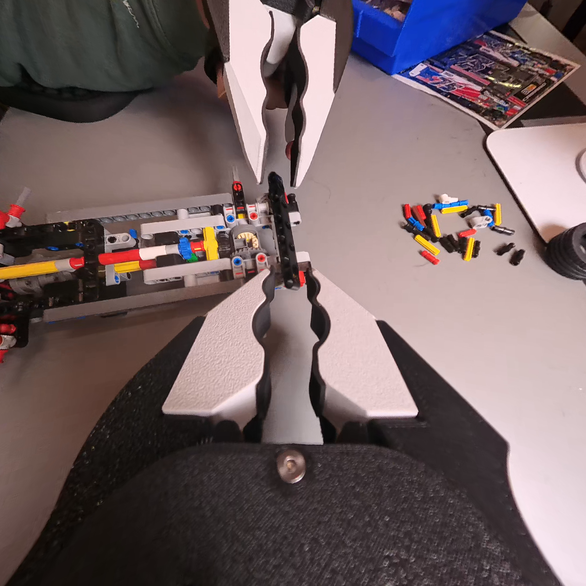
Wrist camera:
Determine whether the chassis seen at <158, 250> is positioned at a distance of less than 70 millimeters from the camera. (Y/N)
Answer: N
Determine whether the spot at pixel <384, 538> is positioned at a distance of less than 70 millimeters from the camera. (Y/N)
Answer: Y
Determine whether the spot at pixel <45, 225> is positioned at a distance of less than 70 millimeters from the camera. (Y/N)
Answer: N
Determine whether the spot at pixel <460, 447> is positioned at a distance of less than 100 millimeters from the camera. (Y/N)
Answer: Y
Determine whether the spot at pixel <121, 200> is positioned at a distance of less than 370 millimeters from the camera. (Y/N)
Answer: Y
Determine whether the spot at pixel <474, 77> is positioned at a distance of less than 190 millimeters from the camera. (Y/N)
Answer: N
